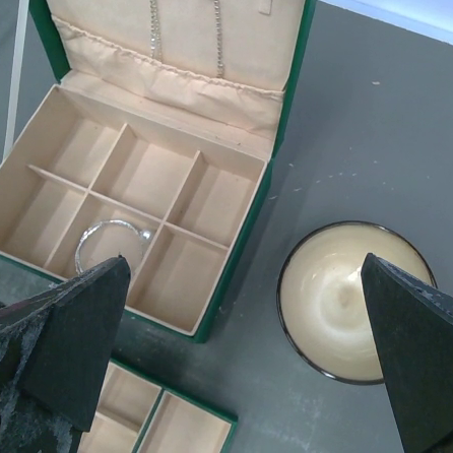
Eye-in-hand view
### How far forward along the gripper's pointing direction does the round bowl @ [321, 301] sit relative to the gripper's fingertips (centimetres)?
9 cm.

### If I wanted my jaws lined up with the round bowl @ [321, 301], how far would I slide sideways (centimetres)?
Right by 7 cm.

